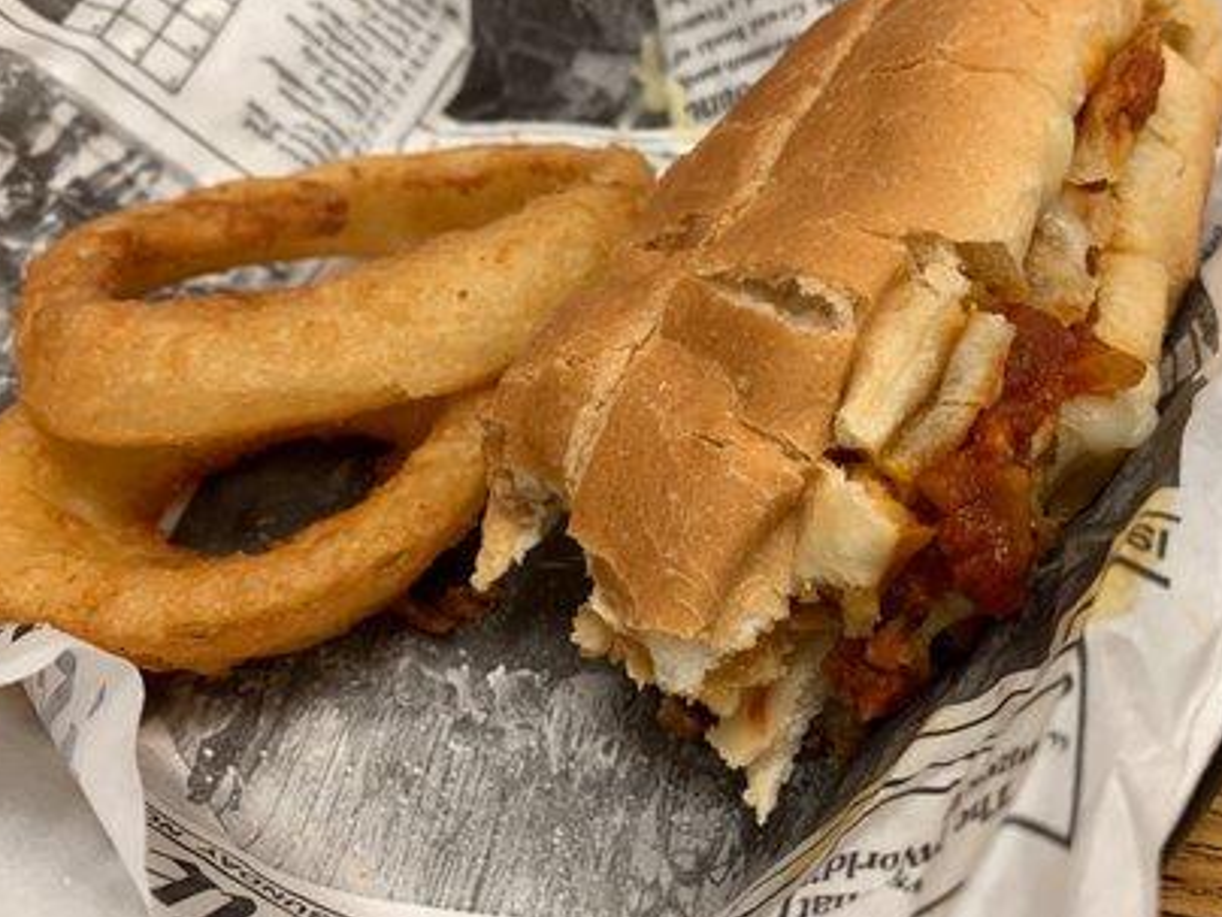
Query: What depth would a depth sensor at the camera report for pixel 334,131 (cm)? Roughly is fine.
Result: 49 centimetres
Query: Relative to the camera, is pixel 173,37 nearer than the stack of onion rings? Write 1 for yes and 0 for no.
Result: 0
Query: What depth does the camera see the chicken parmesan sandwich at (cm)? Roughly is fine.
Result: 33 centimetres
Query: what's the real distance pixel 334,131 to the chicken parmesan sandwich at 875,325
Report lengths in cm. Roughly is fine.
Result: 19 centimetres
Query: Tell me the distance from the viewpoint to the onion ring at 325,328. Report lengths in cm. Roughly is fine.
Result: 38 centimetres
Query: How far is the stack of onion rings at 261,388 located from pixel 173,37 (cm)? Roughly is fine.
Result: 12 centimetres
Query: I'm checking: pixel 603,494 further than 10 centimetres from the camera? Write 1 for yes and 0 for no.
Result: 1
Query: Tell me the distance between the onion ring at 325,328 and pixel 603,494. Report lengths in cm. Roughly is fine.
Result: 7 centimetres
